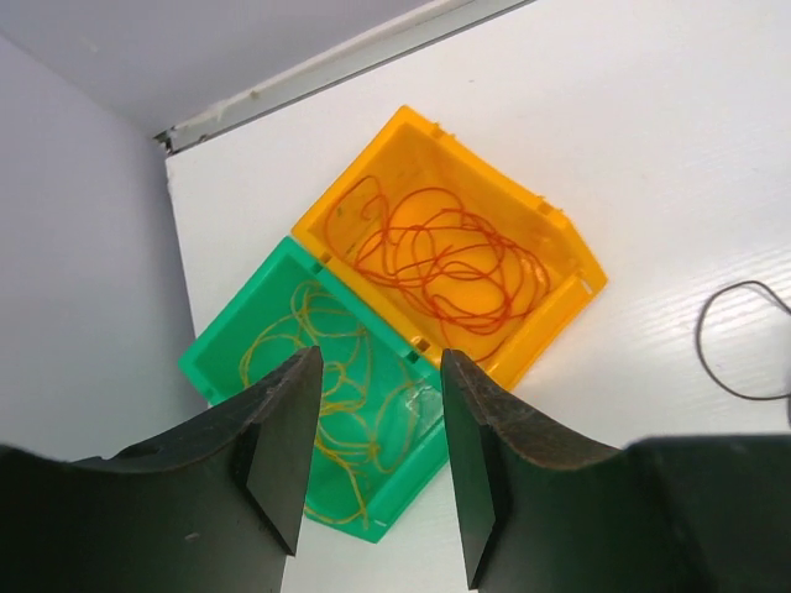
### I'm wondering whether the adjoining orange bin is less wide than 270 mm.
Yes

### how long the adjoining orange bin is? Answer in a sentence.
It comes to about 179 mm.

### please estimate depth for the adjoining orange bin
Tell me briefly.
Maybe 377 mm.

